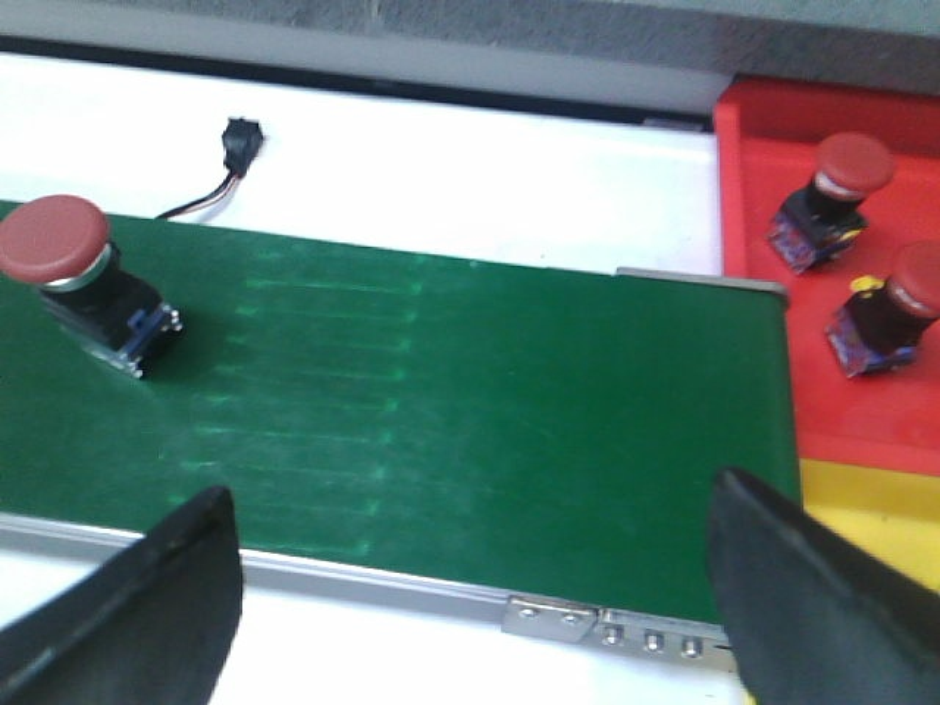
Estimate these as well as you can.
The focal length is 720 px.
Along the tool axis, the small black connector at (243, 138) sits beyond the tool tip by 38 cm.
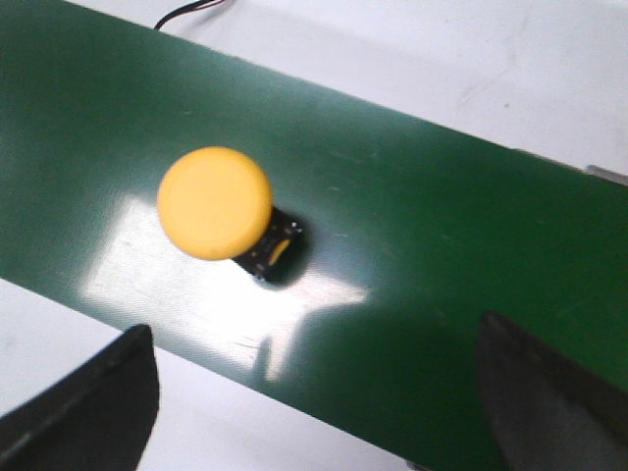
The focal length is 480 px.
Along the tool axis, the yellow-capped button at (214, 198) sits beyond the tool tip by 4 cm.
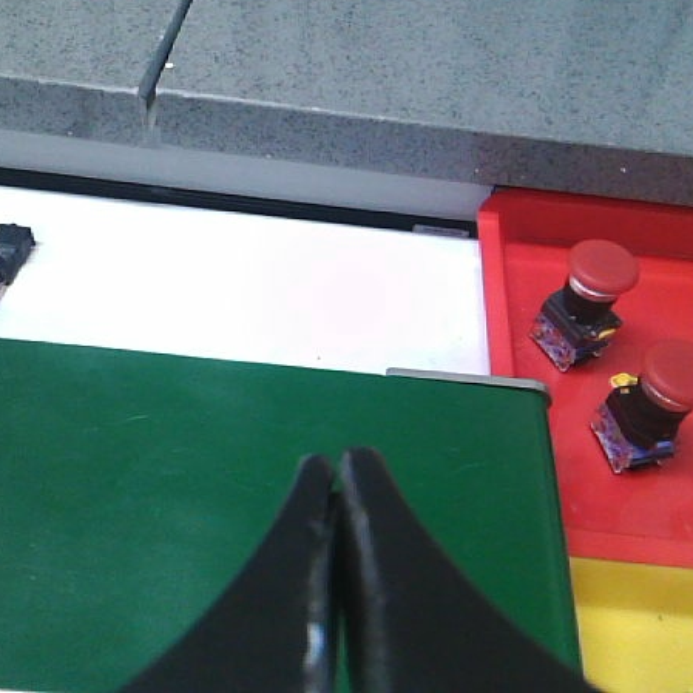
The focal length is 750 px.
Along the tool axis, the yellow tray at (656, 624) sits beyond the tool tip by 18 cm.
